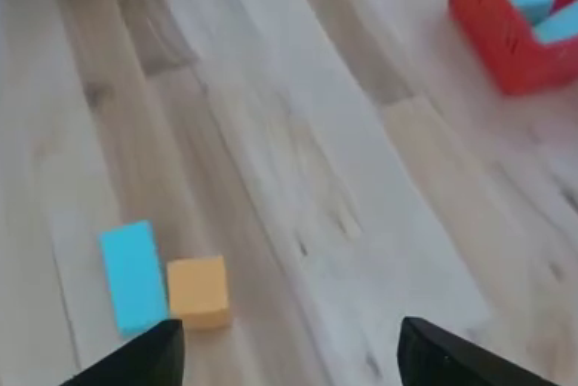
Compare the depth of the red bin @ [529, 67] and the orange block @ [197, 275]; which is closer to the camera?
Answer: orange block
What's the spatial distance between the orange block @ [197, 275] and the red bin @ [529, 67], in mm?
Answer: 230
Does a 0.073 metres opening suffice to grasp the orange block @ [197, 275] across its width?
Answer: yes
